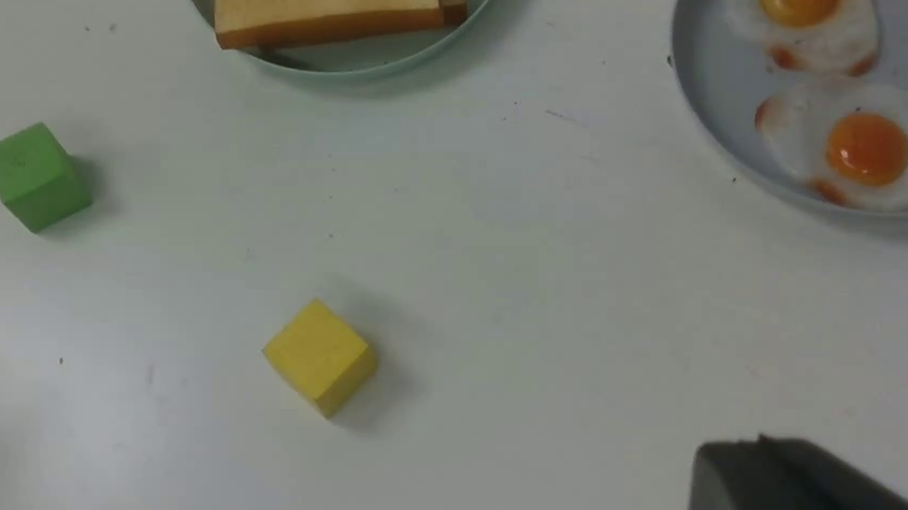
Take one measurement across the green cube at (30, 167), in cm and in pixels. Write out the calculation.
Real span ≈ 4.8 cm
Edge pixels: (14, 134), (58, 220)
Span in the image = √((58 − 14)² + (220 − 134)²) = 97 px
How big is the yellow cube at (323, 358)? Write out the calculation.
Real span ≈ 4.3 cm
Edge pixels: (288, 324), (355, 389)
Span in the image = √((355 − 288)² + (389 − 324)²) = 93 px
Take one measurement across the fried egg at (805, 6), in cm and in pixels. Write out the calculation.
Real span ≈ 7.5 cm
Edge pixels: (722, 1), (875, 11)
Span in the image = √((875 − 722)² + (11 − 1)²) = 153 px
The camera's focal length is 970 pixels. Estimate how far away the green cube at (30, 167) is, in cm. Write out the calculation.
Distance = focal length × real span ÷ span in the image = 970 × 4.8 ÷ 97 = 48.0 cm
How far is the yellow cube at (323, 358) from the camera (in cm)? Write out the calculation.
Distance = focal length × real span ÷ span in the image = 970 × 4.3 ÷ 93 = 44.8 cm
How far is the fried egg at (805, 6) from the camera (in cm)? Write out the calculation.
Distance = focal length × real span ÷ span in the image = 970 × 7.5 ÷ 153 = 47.5 cm
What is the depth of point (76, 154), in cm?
52.5
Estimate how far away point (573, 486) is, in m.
0.433
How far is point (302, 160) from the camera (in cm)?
50.8
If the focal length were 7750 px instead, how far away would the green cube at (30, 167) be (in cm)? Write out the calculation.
Distance = focal length × real span ÷ span in the image = 7750 × 4.8 ÷ 97 = 383.5 cm
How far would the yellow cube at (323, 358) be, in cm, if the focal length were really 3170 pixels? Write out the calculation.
Distance = focal length × real span ÷ span in the image = 3170 × 4.3 ÷ 93 = 146.6 cm
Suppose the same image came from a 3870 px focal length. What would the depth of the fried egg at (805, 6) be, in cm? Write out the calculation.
Distance = focal length × real span ÷ span in the image = 3870 × 7.5 ÷ 153 = 189.7 cm
